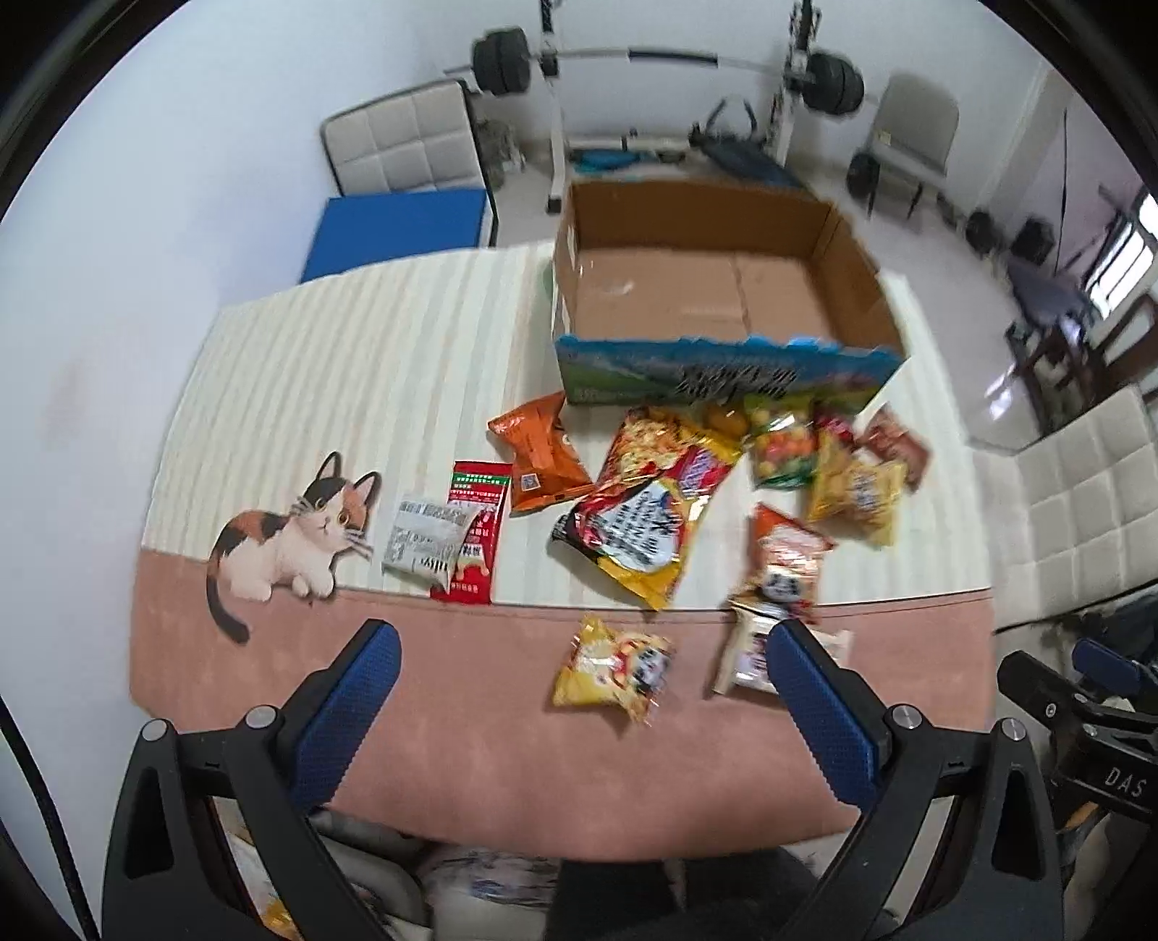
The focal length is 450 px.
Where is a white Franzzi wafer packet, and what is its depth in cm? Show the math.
Location: (428, 534)
Edge pixels: (417, 575), (440, 502)
Span in the image = √((440 - 417)² + (575 - 502)²) = 77 px
Physical span ≈ 7.1 cm
Depth = focal length × physical span / span in the image = 450 × 7.1 / 77 = 41.5 cm
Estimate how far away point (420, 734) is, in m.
0.347
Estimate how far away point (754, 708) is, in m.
0.338
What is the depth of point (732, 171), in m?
1.341
